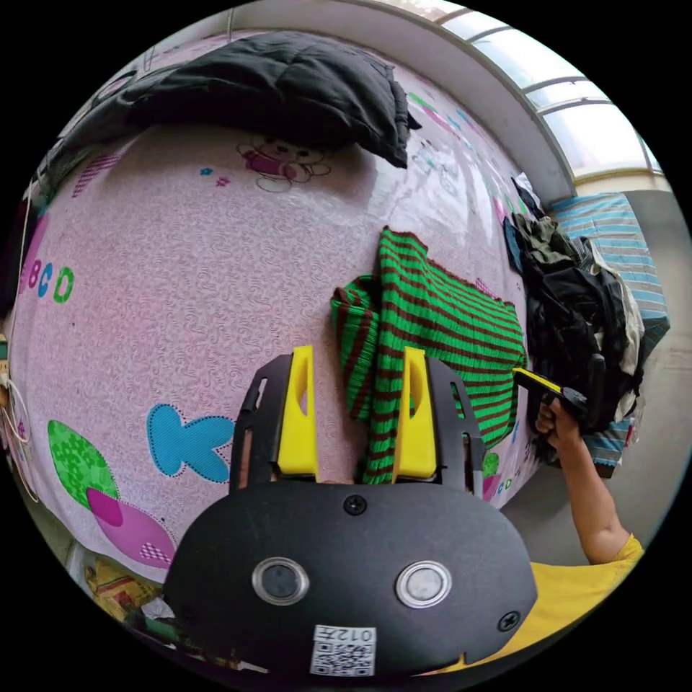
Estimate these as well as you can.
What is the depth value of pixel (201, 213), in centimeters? 15.8 centimeters
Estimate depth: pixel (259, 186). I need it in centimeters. 18.4 centimeters
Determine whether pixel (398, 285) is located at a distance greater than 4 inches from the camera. Yep
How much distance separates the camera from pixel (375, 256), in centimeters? 25.3 centimeters
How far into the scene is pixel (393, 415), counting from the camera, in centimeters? 20.4 centimeters
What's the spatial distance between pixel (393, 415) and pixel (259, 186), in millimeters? 311 millimeters
